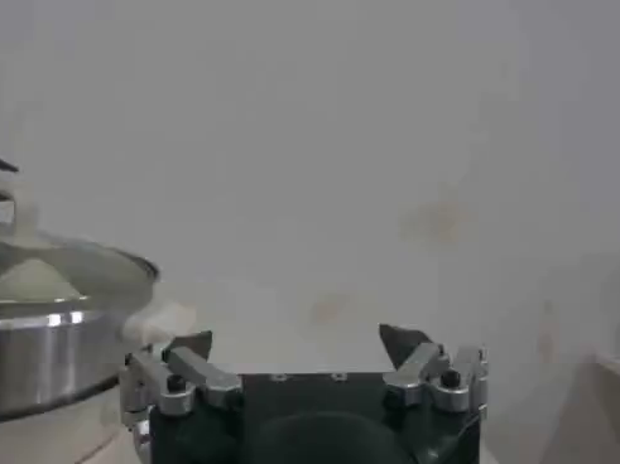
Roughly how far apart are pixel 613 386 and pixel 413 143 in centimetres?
52.3

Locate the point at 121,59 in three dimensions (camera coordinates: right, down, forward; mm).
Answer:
(-306, -280, 648)

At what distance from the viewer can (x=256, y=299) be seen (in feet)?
2.29

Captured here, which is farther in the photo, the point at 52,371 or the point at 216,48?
the point at 216,48

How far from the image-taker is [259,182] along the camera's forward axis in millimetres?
682

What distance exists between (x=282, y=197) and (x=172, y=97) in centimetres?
24.2

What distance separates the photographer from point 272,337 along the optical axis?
704 millimetres

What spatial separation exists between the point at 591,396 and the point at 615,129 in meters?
0.46

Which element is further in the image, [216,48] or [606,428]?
[606,428]

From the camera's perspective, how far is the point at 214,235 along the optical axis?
685 mm

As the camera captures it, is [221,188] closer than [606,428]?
Yes

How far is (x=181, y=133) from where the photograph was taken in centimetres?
66.5

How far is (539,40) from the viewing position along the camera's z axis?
68.5cm

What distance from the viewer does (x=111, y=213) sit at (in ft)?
2.19

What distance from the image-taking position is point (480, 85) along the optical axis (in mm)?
686

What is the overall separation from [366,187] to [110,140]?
432mm

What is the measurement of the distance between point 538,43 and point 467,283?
40.2 cm

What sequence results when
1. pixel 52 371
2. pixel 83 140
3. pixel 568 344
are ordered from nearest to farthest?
pixel 52 371 < pixel 83 140 < pixel 568 344

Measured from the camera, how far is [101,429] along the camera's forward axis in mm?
300

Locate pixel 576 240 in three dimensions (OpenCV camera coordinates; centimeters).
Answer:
(44.7, 1.4, 72.2)

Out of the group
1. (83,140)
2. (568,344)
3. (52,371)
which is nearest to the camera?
(52,371)

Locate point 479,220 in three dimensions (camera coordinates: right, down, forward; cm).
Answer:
(28.1, -2.0, 70.8)

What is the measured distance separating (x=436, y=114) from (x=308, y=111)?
0.21m
